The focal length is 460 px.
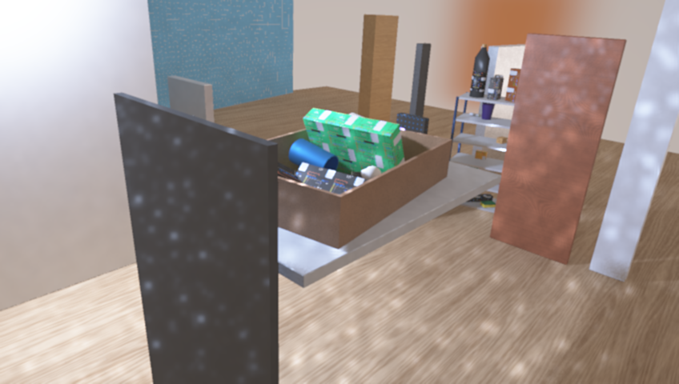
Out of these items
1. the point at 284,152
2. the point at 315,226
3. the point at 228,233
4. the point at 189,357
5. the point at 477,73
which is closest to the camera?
the point at 228,233

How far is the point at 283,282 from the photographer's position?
2067 millimetres

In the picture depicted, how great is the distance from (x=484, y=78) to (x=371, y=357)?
1856 mm

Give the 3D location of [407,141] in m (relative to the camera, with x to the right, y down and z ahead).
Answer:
(0.216, -0.162, 1.462)

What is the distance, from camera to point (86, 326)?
1735mm

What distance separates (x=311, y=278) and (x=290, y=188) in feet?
0.69

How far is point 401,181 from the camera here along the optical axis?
45.13 inches

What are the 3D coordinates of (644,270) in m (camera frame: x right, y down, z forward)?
(1.550, 0.396, 2.322)

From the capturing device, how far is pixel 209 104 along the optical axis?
2.42 m

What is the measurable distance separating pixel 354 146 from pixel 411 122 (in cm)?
132.8

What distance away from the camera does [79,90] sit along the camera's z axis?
177.8 cm

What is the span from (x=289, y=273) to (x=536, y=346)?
1.27 meters

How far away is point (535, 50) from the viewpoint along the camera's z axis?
2.18m

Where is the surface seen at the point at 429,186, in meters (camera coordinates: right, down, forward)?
(0.260, -0.015, 1.321)

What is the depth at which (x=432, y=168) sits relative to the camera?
51.42 inches

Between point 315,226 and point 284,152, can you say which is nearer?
point 315,226

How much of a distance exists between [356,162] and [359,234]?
0.36 metres

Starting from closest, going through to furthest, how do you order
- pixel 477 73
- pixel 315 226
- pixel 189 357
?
pixel 315 226 < pixel 189 357 < pixel 477 73

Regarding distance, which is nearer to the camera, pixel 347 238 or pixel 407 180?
pixel 347 238

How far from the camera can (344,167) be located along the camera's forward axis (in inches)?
54.53

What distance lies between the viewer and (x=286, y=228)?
1033 millimetres

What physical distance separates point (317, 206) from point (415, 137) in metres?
0.59

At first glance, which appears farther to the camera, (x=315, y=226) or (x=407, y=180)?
(x=407, y=180)
